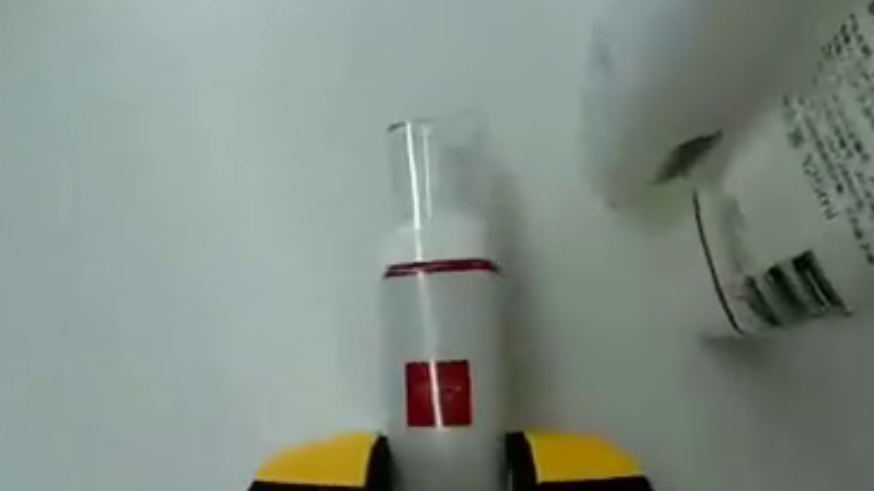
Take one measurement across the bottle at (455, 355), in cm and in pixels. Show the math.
Physical size ≈ 2.7 cm
Edge pixels: (385, 357), (506, 354)
Size in the image = sqrt((506 - 385)^2 + (357 - 354)^2) = 121 px
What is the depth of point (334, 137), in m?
0.17
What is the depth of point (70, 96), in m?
0.19
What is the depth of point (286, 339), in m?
0.14
